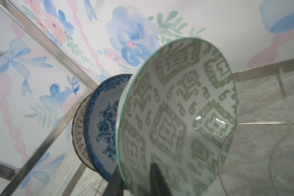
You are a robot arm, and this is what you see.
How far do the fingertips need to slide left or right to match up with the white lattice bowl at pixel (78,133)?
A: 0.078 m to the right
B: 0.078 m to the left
B: 0.078 m to the left
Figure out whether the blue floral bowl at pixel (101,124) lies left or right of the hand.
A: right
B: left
B: left
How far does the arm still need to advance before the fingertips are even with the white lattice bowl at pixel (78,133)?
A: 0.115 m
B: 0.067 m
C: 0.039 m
B: 0.067 m
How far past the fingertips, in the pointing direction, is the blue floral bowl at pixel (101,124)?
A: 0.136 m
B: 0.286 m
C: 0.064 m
C: 0.064 m
